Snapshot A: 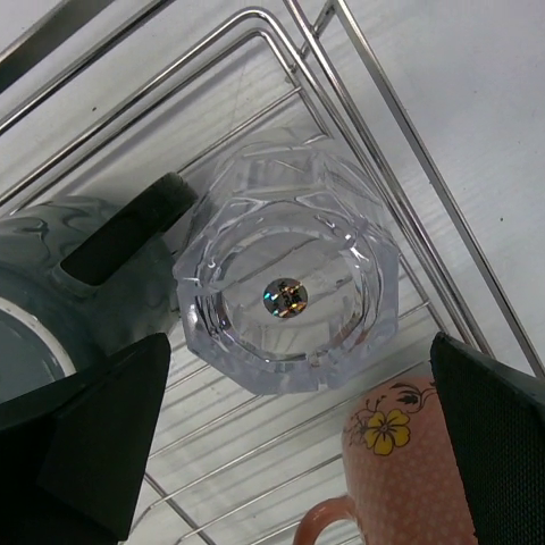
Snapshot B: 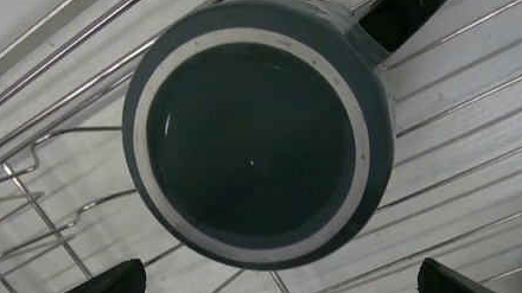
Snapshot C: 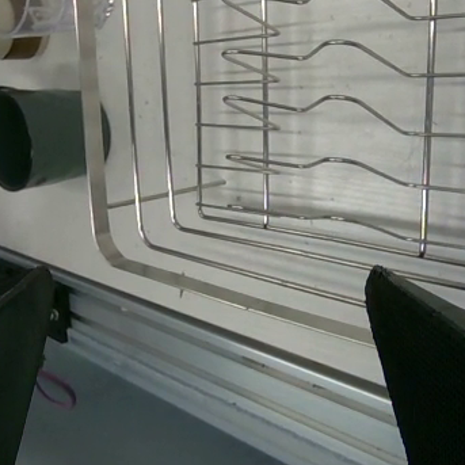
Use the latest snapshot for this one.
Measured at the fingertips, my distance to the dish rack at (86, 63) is 8.8 in.
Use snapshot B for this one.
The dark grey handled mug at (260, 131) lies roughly 1.7 in from the fingertips.
